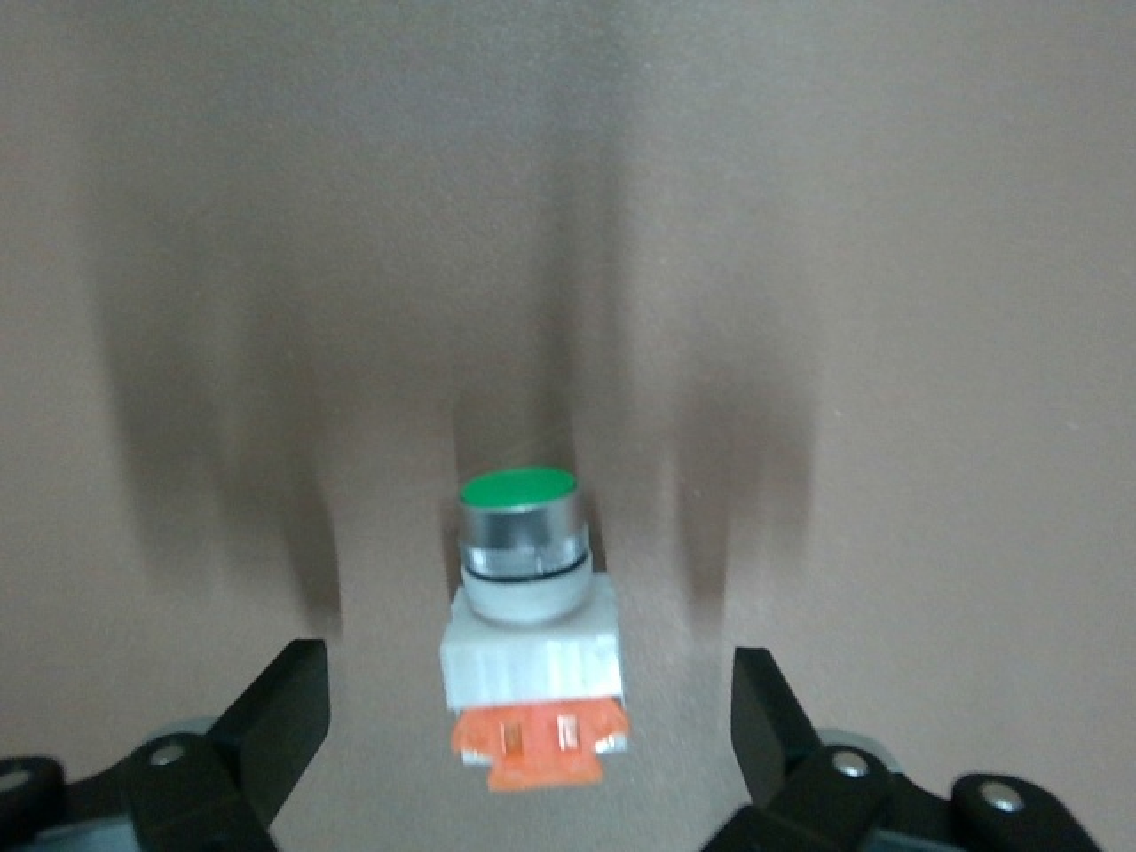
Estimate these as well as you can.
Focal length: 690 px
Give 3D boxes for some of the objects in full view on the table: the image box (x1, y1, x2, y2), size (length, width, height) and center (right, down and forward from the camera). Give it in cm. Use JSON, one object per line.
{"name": "green push button switch", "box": [460, 467, 577, 509], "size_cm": [2.4, 0.3, 2.1], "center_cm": [-1.0, 1.3, 14.8]}

